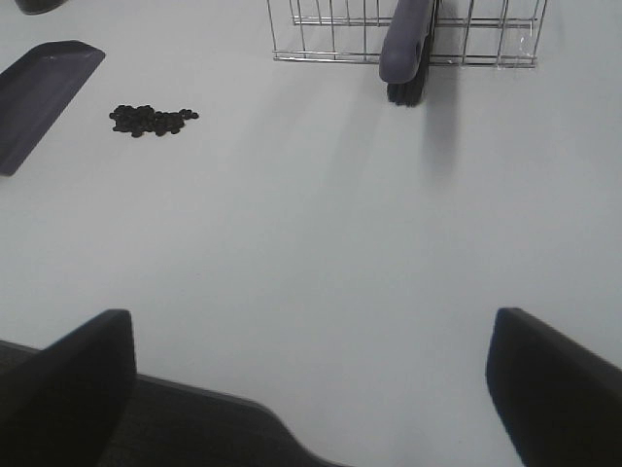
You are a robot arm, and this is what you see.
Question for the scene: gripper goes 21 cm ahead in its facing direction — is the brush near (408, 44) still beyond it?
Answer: Yes.
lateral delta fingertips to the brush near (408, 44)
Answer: 7.6 cm right, roughly.
